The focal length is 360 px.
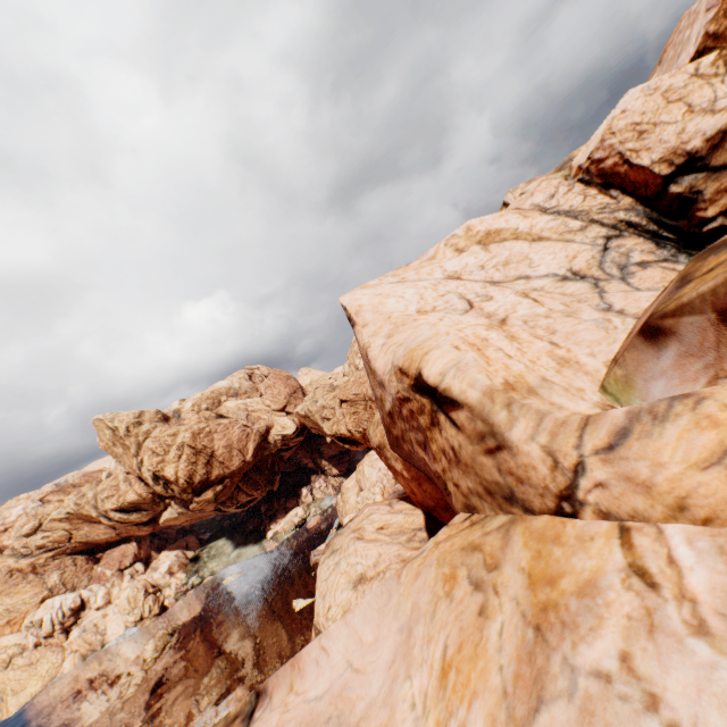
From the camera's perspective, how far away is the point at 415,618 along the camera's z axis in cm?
668

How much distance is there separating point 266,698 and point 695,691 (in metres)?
7.83

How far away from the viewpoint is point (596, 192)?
16.7 m

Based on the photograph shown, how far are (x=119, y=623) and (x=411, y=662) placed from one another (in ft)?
346

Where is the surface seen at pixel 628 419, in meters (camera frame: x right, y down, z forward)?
(4.24, 0.90, 5.81)

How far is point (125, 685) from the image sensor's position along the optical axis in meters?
55.0

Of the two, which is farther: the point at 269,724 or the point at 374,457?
the point at 374,457

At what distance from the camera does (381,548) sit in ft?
69.2

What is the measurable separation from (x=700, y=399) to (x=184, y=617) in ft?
300

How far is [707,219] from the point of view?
1361 cm

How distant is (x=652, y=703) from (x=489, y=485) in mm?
4332

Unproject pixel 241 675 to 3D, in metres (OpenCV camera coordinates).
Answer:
(-14.74, 37.64, 43.88)

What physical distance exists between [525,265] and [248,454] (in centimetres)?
7438

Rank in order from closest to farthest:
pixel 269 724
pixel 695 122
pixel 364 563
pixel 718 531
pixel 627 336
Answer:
pixel 718 531, pixel 269 724, pixel 627 336, pixel 695 122, pixel 364 563

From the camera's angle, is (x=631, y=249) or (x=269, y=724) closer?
(x=269, y=724)

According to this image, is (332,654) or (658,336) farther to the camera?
(332,654)

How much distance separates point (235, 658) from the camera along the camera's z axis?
48.1 meters

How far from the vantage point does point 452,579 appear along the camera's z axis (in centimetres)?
664

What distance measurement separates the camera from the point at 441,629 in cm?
604

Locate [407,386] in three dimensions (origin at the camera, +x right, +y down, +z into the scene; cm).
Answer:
(117, 62, 972)

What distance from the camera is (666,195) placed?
14.3 metres

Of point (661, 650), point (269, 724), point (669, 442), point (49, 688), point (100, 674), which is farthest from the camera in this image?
point (49, 688)

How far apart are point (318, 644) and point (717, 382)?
9143mm
